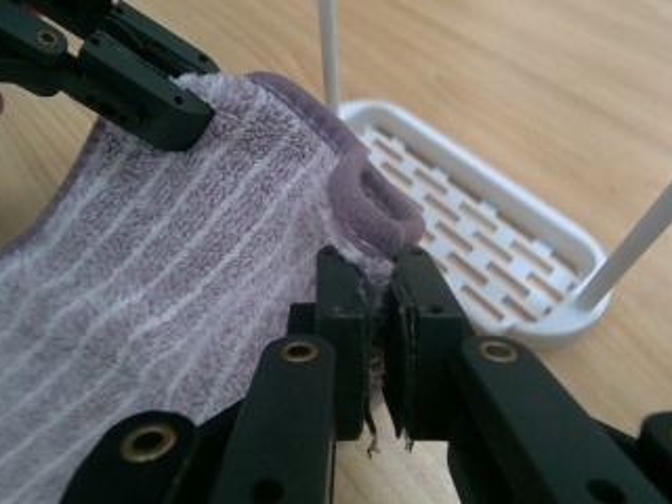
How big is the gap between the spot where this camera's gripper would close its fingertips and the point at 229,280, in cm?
5.5

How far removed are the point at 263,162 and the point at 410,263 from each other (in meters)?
0.063

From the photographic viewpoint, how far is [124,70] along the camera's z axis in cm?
12.6

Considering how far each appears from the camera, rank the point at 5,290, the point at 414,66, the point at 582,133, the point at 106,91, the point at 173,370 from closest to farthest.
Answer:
the point at 106,91
the point at 173,370
the point at 5,290
the point at 582,133
the point at 414,66

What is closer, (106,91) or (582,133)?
(106,91)

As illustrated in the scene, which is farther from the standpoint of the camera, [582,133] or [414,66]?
[414,66]

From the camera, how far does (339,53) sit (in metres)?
0.317

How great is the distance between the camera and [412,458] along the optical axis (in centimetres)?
17.0

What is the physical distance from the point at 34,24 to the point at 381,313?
11.9 cm

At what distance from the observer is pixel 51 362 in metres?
0.176

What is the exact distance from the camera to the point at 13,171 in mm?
267

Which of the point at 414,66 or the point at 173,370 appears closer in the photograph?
the point at 173,370

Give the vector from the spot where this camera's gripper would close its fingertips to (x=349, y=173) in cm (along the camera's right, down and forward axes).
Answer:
(-0.4, -2.6, 0.3)

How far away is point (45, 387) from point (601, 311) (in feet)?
0.725

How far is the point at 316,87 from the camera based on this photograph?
0.294m

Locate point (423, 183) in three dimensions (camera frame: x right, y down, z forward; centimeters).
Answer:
(4.6, -3.6, 24.1)

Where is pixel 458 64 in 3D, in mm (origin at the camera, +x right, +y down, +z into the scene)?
(81, -124, 302)

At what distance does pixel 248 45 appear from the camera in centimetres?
32.6

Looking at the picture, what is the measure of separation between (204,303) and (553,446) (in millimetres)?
125

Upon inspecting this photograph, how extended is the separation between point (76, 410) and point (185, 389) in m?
0.052

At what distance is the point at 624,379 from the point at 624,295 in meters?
0.040

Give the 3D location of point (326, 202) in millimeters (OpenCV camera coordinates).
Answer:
(-2, -12, 115)

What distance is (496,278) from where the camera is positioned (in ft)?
0.684

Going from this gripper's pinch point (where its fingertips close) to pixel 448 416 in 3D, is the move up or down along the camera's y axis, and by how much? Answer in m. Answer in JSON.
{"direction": "down", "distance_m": 0.022}

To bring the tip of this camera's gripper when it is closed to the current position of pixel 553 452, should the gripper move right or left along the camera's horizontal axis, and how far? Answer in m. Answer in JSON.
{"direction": "right", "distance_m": 0.017}

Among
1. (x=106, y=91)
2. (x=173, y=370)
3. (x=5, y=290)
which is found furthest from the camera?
(x=5, y=290)

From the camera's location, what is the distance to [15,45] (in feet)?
0.382
